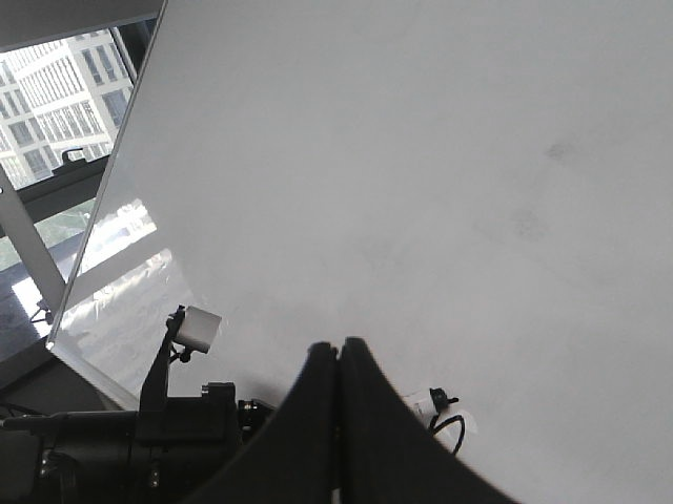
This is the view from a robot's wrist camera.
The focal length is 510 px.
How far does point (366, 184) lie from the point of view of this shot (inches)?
Looks like 16.4 inches.

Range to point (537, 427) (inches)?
That's 11.4 inches.

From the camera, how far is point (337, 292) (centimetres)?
I'd say 41.2 centimetres.

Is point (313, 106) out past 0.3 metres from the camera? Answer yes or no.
Yes.

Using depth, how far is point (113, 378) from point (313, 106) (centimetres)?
Close to 41.1 centimetres.

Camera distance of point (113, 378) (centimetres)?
I'd estimate 62.6 centimetres.

